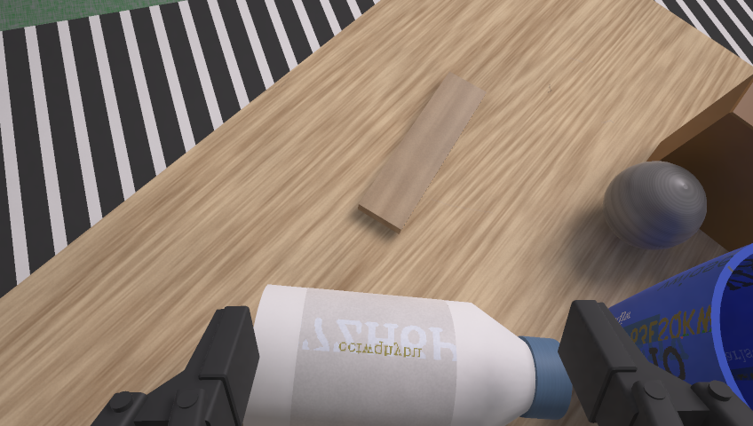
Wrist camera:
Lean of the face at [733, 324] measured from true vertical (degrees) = 5
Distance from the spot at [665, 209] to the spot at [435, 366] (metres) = 0.129
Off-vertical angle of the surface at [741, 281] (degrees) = 4
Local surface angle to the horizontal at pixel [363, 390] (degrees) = 22
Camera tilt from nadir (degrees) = 23
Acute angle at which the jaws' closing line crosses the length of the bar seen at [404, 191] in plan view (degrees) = 58
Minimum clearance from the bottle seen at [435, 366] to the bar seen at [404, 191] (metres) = 0.040
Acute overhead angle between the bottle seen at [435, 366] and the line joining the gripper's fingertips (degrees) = 5
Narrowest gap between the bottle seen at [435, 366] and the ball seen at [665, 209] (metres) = 0.069
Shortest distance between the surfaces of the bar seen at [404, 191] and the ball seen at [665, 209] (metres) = 0.077
